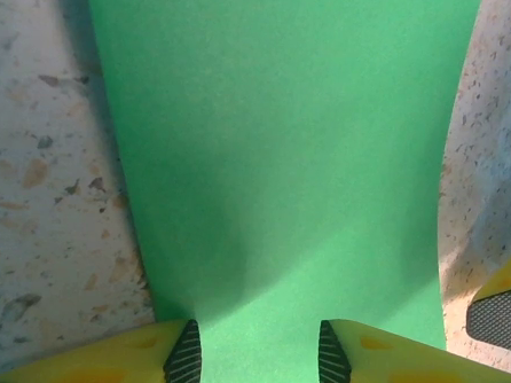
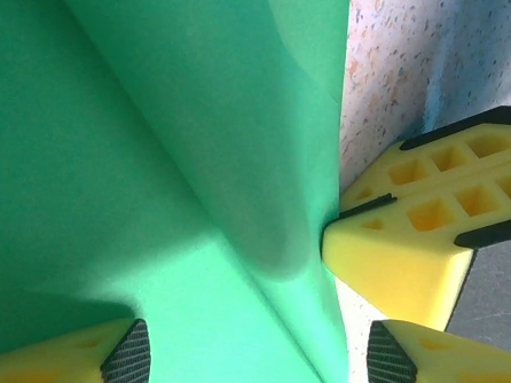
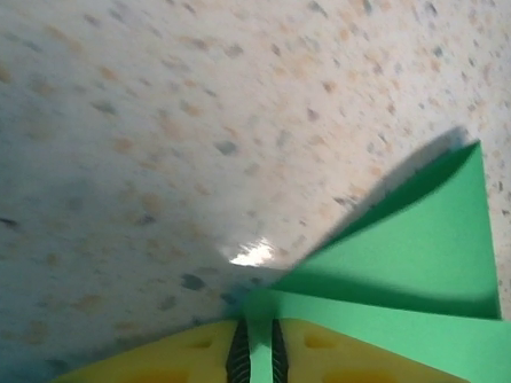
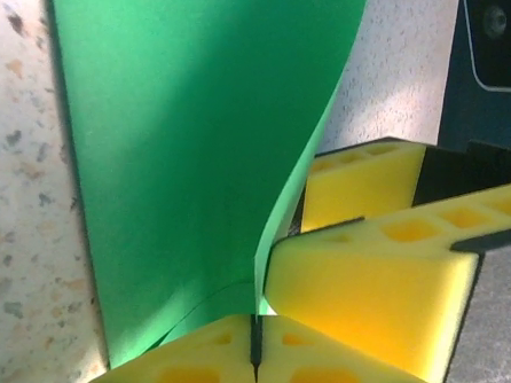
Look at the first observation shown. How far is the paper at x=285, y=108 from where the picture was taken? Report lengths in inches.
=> Roughly 3.6 inches.
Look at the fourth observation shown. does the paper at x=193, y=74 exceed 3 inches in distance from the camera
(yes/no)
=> Yes.
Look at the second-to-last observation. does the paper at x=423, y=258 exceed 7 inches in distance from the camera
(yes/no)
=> No.
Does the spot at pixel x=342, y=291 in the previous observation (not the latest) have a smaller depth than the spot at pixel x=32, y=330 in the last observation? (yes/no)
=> No.
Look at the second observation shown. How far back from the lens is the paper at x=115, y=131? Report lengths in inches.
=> Roughly 2.8 inches.
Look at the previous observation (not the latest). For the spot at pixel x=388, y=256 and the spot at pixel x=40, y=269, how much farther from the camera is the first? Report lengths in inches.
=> Roughly 1.6 inches.
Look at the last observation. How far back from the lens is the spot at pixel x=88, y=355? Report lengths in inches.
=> Roughly 3.5 inches.
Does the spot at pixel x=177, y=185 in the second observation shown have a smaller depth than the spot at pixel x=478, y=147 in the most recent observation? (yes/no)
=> Yes.
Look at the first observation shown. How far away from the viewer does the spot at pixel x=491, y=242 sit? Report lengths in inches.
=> Roughly 7.0 inches.
